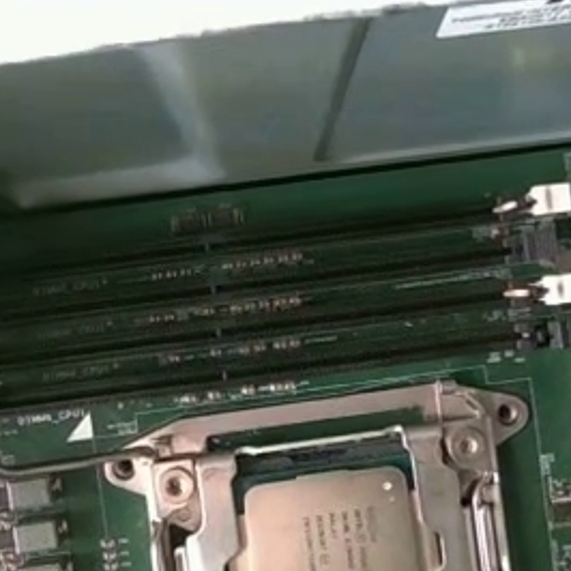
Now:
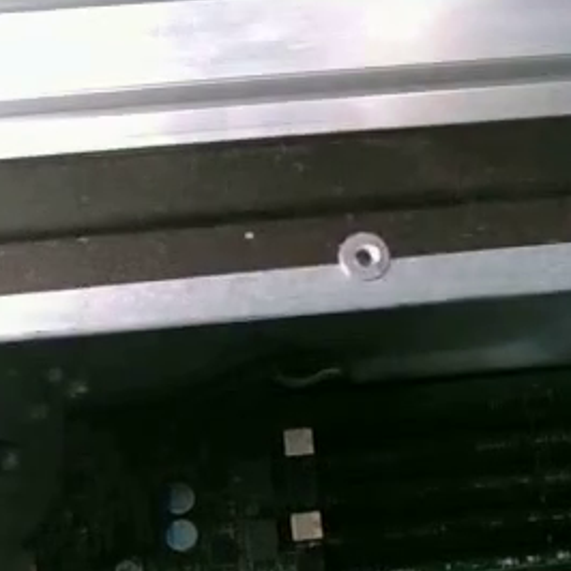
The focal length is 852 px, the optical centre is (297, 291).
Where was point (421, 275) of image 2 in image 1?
moved
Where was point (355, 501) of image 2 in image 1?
[15, 339]
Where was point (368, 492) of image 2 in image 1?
[29, 330]
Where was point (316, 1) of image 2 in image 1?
out of view
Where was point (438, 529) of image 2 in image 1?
[109, 366]
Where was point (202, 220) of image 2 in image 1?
moved
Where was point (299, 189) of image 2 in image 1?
moved
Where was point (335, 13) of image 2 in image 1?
out of view
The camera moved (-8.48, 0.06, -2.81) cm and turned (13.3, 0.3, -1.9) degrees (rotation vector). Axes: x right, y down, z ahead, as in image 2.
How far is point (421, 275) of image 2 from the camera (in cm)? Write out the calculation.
In image 1: it moved, so can't triangulate
Estimated depth ≈ 8.6 cm
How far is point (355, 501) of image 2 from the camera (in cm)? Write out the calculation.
In image 1: (15, 339)
Lens distortion: small
Corrected for the turn = (15, 339) rotated by (-13.3, -0.3, 1.9) degrees = (-6, 534)
Parallax in x = -6 - 355 = -361 px
Pixels from centre = -6 - 297 = -303 px
Depth = (focal length × move right - pixels from centre × move ahead) / parallax = (852 × (-8.48) - (-303) × (-2.81)) / (-361) = (-7224.96 - 851.43) / (-361) = -8076.39 / (-361) = 22.4 cm
